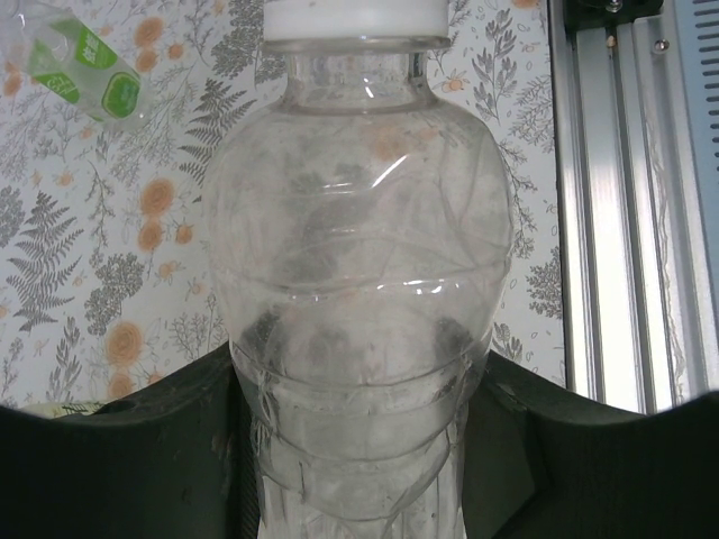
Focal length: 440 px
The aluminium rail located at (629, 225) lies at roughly 12.5 in from the camera.
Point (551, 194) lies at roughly 13.3 in from the camera.
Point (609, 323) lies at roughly 12.0 in from the camera.
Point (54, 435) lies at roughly 1.7 in from the camera.
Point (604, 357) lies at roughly 11.9 in from the camera.
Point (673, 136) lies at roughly 12.7 in from the camera.
